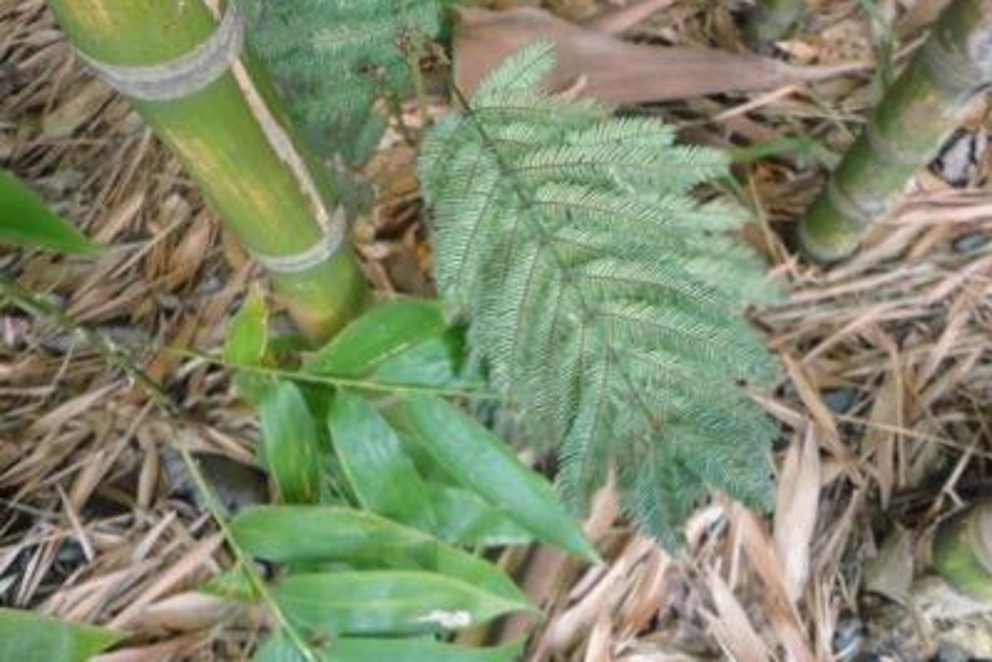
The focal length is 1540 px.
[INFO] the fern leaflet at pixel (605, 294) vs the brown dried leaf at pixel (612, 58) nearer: the fern leaflet
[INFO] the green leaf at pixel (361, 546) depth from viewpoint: 90.9 cm
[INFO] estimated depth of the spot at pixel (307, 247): 90.6 cm
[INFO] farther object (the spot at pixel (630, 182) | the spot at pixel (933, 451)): the spot at pixel (933, 451)
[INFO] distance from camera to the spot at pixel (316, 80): 90.0 cm
